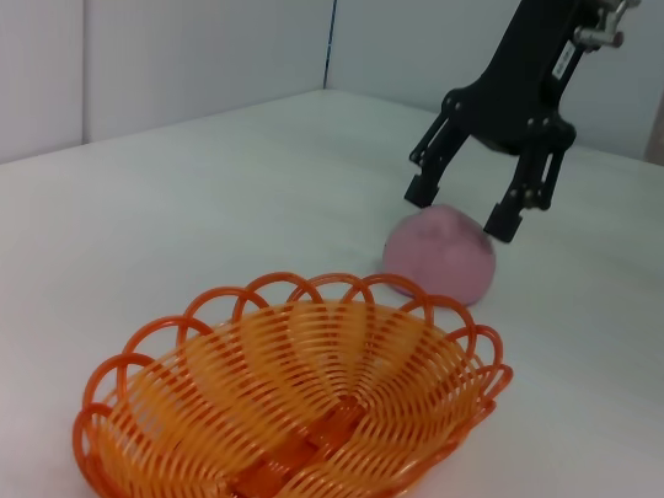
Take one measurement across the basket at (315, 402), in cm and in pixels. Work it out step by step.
True size ≈ 13.7 cm
Opposite edges: (85, 391), (499, 391)
Size in the image = 499 - 85 = 414 px
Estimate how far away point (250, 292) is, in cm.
31.2
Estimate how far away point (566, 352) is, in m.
0.385
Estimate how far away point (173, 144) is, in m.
0.614
